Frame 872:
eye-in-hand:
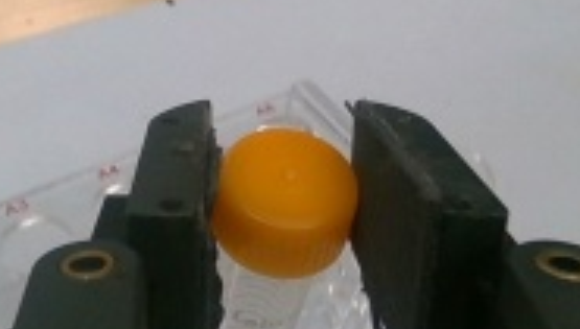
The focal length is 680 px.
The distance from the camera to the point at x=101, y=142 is 10.6in.
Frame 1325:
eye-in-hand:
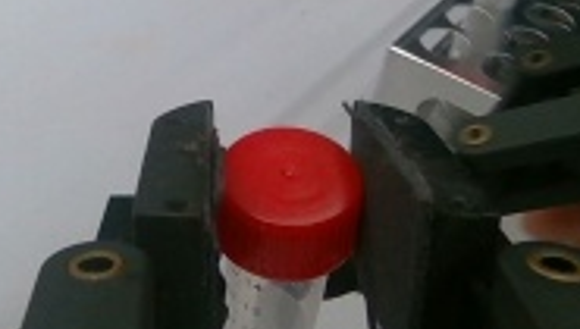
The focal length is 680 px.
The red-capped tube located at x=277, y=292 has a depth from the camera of 4.0in.
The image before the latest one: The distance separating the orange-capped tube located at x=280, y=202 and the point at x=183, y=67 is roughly 9.0in.
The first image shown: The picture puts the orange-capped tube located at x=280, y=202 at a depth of 3.5in.
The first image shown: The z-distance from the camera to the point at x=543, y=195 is 11.4in.
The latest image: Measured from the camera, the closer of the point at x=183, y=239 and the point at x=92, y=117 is the point at x=183, y=239.
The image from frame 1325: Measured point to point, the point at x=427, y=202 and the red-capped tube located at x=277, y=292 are 1.3in apart.
